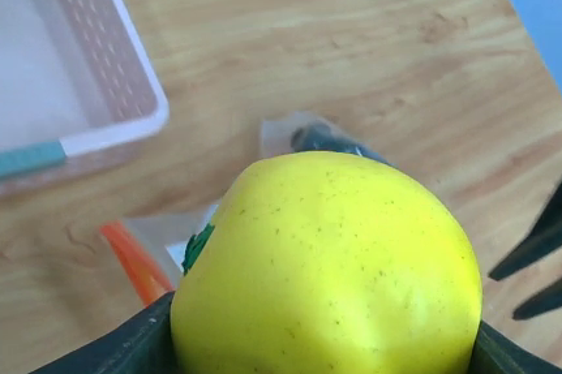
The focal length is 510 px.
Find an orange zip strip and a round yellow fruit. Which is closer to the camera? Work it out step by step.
Orange zip strip: pixel (149, 279), depth ~ 24.8 cm
Round yellow fruit: pixel (325, 310), depth ~ 10.1 cm
Depths: 10.1 < 24.8
Answer: round yellow fruit
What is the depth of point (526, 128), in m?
0.596
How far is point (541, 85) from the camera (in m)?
0.632
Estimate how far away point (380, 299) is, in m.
0.103
